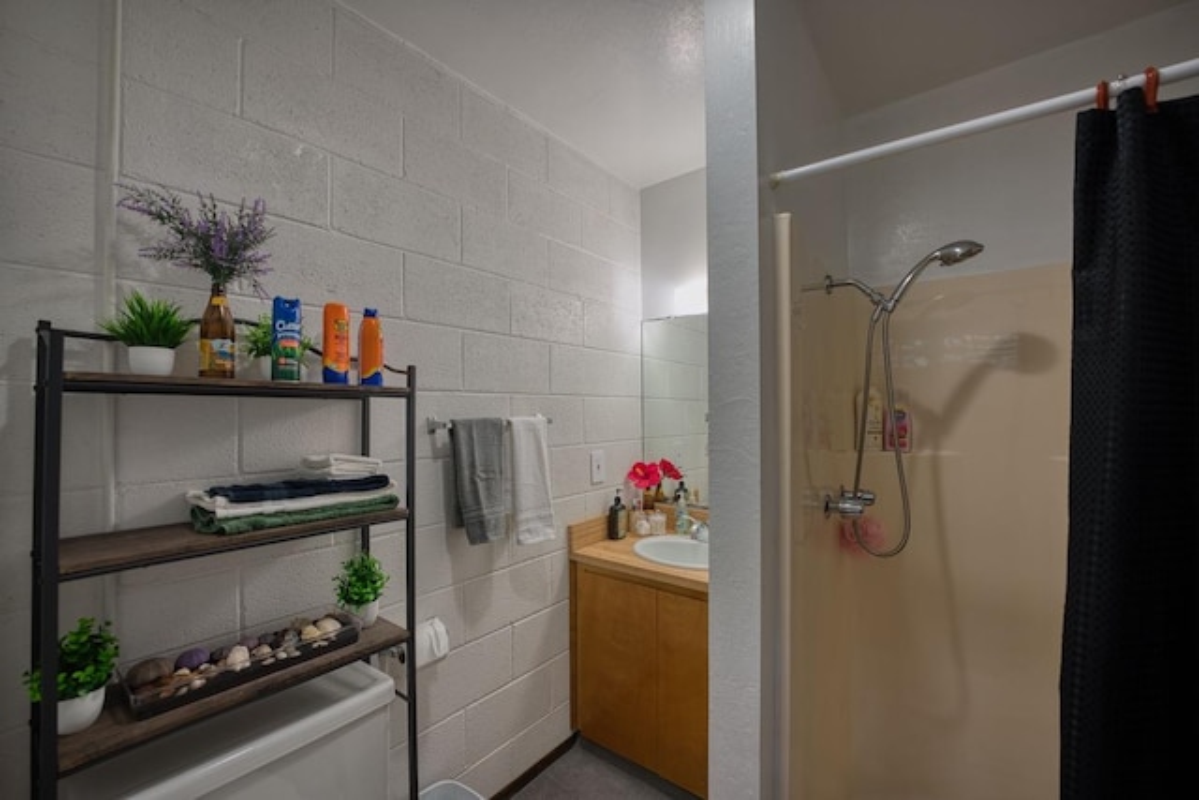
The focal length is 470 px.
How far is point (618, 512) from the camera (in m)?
2.164
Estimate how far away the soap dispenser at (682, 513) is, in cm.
220.6
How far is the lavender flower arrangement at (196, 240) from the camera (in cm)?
100.8
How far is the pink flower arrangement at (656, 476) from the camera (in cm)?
225.7
